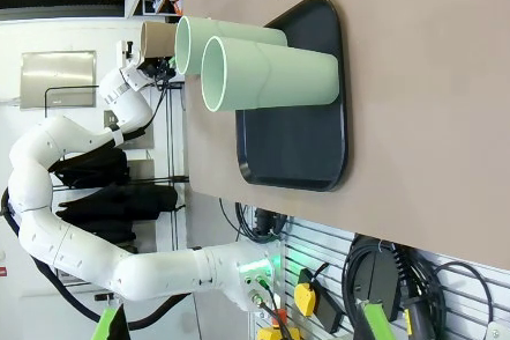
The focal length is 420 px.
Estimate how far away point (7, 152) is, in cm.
368.8
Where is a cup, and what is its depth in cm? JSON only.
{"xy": [246, 75], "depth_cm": 43.9}
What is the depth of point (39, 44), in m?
3.690
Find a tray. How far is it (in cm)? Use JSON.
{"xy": [290, 146], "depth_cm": 63.5}
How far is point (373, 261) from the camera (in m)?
0.665
